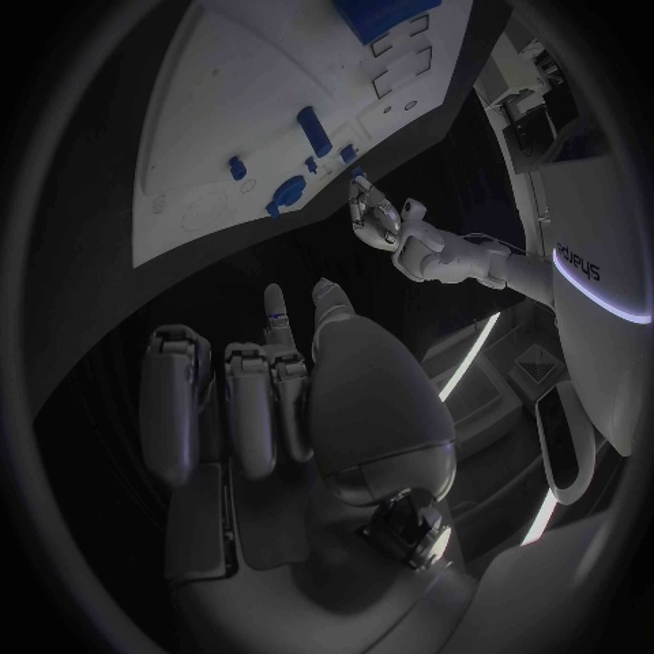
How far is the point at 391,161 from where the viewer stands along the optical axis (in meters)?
0.471

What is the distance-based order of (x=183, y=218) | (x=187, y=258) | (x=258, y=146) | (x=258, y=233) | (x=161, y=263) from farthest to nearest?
(x=258, y=233)
(x=187, y=258)
(x=161, y=263)
(x=183, y=218)
(x=258, y=146)

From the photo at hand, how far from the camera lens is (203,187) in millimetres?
142

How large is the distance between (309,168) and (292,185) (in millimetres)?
38

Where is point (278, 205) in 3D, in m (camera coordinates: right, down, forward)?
(-0.076, -0.167, 0.285)

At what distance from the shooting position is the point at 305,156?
0.717 ft

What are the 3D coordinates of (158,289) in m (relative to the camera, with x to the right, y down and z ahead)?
(-0.290, -0.051, 0.243)

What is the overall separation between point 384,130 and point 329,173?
0.132 metres

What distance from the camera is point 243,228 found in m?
0.311

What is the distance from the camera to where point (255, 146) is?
12.6cm

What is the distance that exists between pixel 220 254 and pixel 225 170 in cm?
24.8

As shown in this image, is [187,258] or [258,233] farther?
[258,233]

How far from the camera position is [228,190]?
17.7 cm

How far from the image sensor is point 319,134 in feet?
0.406

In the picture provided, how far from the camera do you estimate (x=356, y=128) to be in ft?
0.668

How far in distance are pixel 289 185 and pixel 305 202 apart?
6.73 inches

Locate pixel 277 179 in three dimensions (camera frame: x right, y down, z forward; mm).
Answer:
(-67, -172, 232)

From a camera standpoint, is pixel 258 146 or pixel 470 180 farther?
pixel 470 180

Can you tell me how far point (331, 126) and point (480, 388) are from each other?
2.429 meters

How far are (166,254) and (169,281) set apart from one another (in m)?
0.090

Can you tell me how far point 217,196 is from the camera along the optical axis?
0.173 metres

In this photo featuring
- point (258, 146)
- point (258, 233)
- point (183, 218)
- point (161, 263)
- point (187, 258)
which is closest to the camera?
point (258, 146)
